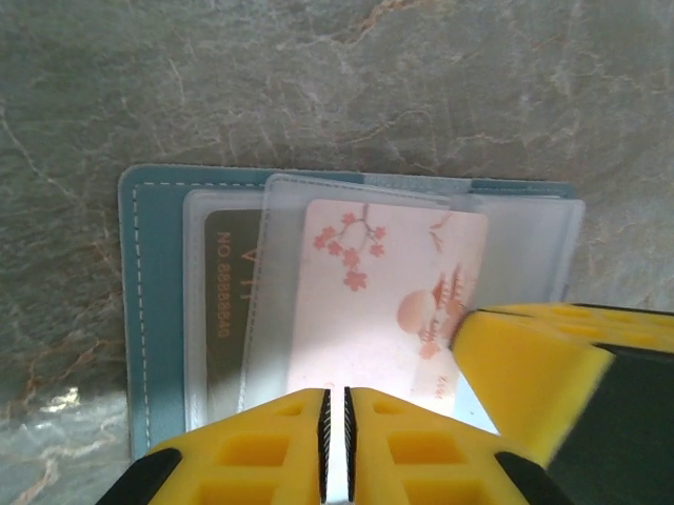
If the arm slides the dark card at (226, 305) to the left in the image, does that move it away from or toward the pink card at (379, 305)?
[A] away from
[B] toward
[A] away from
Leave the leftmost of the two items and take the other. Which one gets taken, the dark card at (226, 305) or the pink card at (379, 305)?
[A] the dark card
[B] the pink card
[B] the pink card
